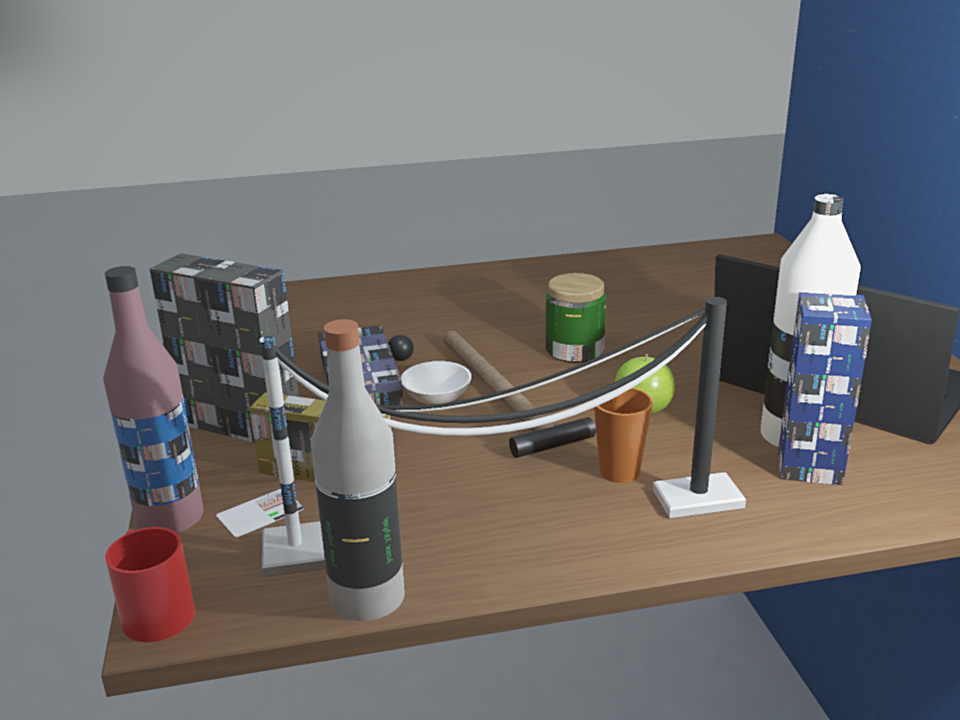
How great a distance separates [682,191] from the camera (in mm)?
5021

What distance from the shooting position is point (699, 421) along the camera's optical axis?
1.08 metres

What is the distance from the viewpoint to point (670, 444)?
4.073ft

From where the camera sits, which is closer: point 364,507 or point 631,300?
point 364,507

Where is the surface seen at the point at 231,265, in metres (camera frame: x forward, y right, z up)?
(1.218, -0.308, 0.117)

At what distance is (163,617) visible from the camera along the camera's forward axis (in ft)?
3.08

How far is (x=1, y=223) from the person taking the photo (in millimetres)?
4828

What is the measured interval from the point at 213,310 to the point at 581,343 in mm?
527

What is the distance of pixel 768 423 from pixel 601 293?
31.5 centimetres

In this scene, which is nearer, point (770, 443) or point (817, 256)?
point (817, 256)

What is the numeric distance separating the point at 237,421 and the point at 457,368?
12.26 inches

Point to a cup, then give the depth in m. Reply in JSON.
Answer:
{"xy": [622, 434], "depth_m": 1.128}

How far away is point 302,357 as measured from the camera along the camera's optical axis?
1.49 metres

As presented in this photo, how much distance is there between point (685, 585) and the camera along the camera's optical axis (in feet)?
3.32

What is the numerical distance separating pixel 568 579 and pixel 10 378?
2878mm

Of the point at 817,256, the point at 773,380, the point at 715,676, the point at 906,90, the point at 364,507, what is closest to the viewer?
the point at 364,507

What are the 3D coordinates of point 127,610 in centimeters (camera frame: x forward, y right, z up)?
(93.1, -33.4, -23.7)

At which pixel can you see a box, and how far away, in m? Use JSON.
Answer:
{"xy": [222, 336], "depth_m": 1.211}

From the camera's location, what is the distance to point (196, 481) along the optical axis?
1.11 m
